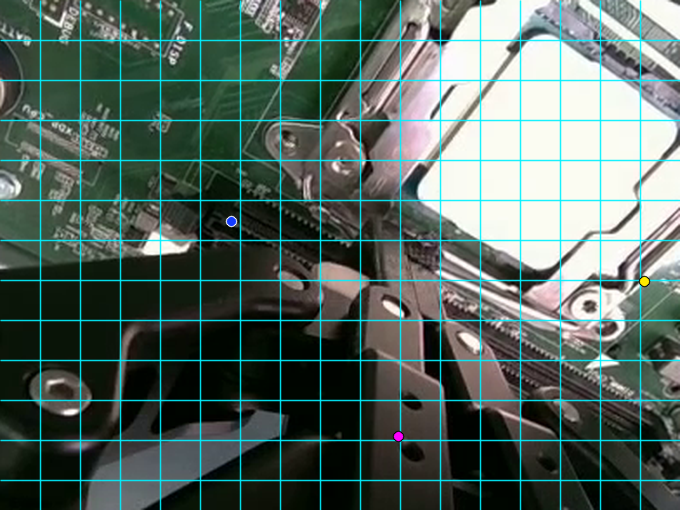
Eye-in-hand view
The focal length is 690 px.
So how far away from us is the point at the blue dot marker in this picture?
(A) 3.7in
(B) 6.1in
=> (B) 6.1in
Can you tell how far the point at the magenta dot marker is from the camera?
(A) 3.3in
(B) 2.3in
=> (A) 3.3in
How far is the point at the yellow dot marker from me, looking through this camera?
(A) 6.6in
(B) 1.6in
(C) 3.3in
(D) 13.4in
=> (A) 6.6in
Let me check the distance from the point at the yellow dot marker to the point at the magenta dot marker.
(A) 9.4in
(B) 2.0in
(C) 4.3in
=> (C) 4.3in
